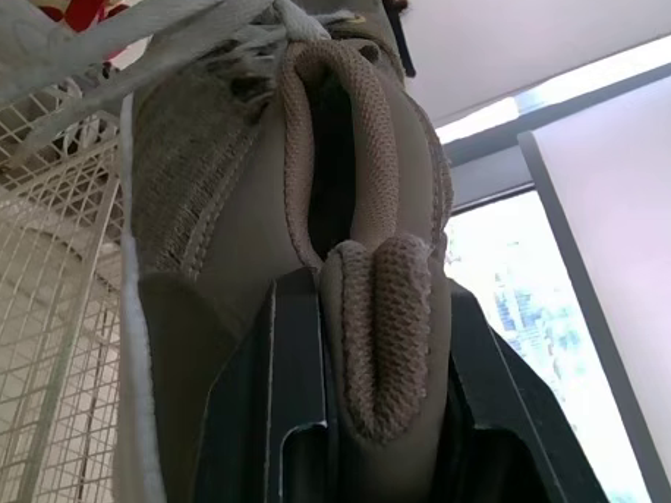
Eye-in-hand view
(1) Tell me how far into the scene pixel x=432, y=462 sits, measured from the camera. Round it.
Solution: Roughly 6 centimeters from the viewpoint.
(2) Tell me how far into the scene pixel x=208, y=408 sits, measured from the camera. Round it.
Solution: 6 centimeters or so.
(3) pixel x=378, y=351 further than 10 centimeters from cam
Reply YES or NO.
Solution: NO.
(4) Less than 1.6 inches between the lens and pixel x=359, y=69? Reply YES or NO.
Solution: NO.
